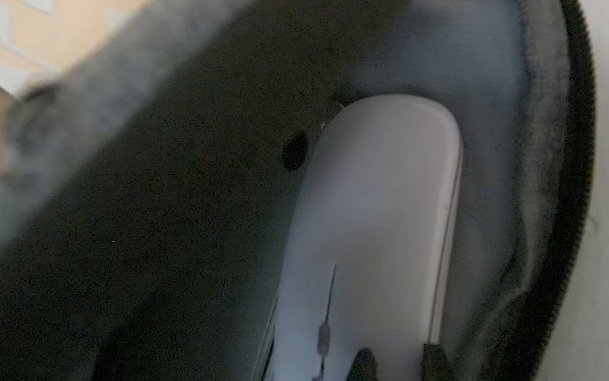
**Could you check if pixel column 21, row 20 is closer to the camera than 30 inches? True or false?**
true

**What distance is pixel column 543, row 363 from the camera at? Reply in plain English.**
About 4 inches.

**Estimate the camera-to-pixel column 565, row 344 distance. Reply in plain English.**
Maybe 4 inches.

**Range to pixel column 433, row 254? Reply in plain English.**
It's roughly 4 inches from the lens.

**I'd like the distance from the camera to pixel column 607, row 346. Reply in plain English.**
Pixel column 607, row 346 sits about 4 inches away.

